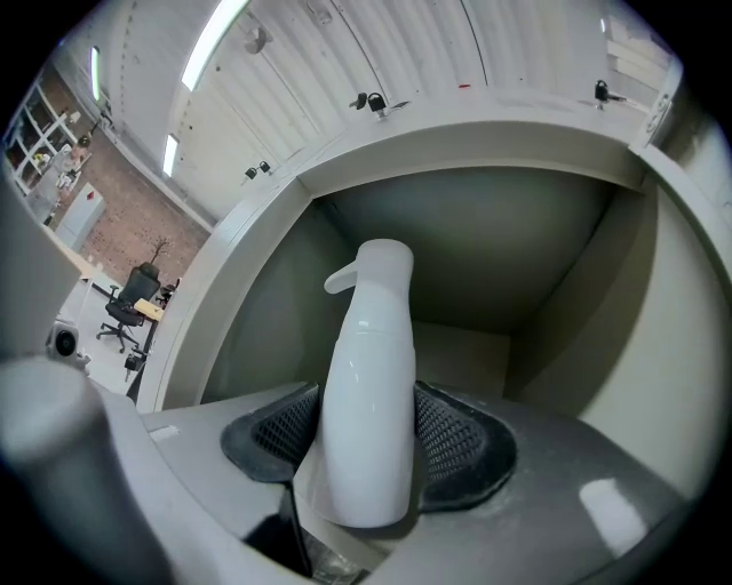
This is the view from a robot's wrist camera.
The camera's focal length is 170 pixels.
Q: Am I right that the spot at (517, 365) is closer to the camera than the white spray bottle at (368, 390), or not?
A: no
